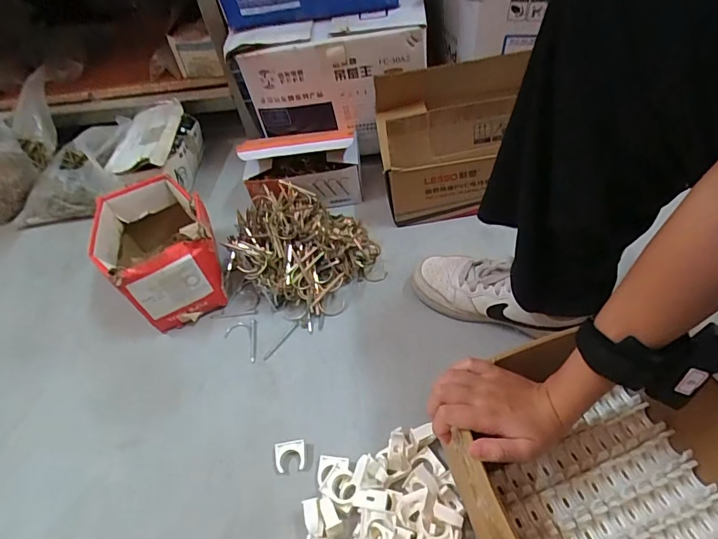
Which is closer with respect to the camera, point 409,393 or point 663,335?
point 663,335

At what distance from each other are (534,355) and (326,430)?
25.5 cm

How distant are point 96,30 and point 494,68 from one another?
80.7 centimetres

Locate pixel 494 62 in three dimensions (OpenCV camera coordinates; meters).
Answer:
(0.198, -0.301, 0.650)

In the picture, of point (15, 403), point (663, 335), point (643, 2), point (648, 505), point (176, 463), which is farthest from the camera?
point (15, 403)

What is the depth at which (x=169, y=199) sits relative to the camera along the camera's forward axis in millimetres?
670

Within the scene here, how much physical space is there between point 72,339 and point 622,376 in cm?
67.1

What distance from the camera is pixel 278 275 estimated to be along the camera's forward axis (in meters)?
0.620

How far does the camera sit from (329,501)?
44.9 cm

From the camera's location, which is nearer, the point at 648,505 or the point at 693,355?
the point at 693,355

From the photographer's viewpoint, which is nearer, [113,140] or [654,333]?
[654,333]

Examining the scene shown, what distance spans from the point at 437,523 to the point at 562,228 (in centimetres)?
30.1

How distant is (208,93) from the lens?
2.693ft

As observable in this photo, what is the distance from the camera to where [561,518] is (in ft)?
1.398

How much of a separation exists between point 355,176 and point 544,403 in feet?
1.529

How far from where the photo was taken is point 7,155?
0.730m

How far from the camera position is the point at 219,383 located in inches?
23.19

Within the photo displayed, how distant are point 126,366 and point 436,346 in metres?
0.408

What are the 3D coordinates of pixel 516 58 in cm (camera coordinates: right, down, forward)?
(23.3, -31.0, 65.6)

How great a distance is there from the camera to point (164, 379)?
1.944 feet

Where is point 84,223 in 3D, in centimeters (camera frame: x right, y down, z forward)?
(-45.1, -7.5, 76.5)

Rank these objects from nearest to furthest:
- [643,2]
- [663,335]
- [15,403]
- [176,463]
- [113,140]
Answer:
1. [643,2]
2. [663,335]
3. [176,463]
4. [15,403]
5. [113,140]

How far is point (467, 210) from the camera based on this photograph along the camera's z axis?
2.311ft
